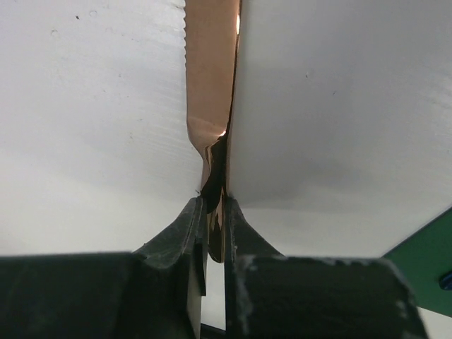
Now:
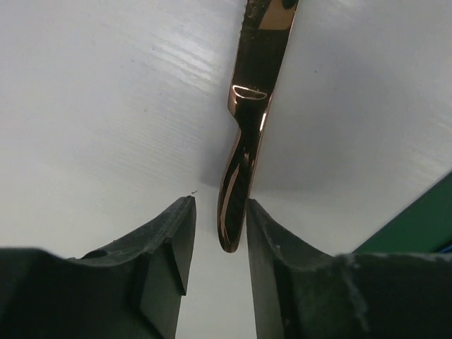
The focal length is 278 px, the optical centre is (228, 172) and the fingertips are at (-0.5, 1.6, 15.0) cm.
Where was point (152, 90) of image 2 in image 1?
[133, 116]
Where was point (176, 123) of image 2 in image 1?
[162, 146]
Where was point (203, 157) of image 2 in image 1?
[192, 172]
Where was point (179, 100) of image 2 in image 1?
[160, 124]
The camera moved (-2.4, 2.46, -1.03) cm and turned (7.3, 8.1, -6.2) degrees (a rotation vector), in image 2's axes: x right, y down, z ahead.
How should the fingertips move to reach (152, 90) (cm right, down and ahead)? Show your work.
In image 1: (133, 116)
Lens distortion: small
With the camera's turn undone = (133, 116) rotated by (-7.3, -8.1, 6.2) degrees = (94, 137)
Disparity in x = 94 - 152 = -58 px
Pixels from centre = 94 - 228 = -134 px
Depth = (focal length * move right - pixels from centre * move ahead) / disparity = (278 * (-2.4) - (-134) * (-1.03)) / (-58) = (-667.2 - 138.02) / (-58) = -805.22 / (-58) = 13.9 cm
Right of the camera = (x - centre x) * depth / focal length = (152 - 228) * 13.9 / 278 = -3.8 cm
Down from the camera = (y - centre y) * depth / focal length = (90 - 172) * 13.9 / 278 = -4.1 cm
From the fingertips = (right, down, depth) - fingertips = (-3.8, -4.1, 13.9) - (-0.5, 1.6, 15.0) = (-3.3, -5.7, -1.1) cm
Between the fingers? no
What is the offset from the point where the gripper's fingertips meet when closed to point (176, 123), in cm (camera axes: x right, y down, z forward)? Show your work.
In image 1: (162, 146)
Lens distortion: small
With the camera's turn undone = (162, 146) rotated by (-7.3, -8.1, 6.2) degrees = (121, 172)
Disparity in x = 121 - 176 = -55 px
Pixels from centre = 121 - 228 = -107 px
Depth = (focal length * move right - pixels from centre * move ahead) / disparity = (278 * (-2.4) - (-107) * (-1.03)) / (-55) = (-667.2 - 110.21) / (-55) = -777.41 / (-55) = 14.1 cm
Right of the camera = (x - centre x) * depth / focal length = (176 - 228) * 14.1 / 278 = -2.6 cm
Down from the camera = (y - centre y) * depth / focal length = (123 - 172) * 14.1 / 278 = -2.5 cm
From the fingertips = (right, down, depth) - fingertips = (-2.6, -2.5, 14.1) - (-0.5, 1.6, 15.0) = (-2.1, -4.1, -0.9) cm
Between the fingers? no
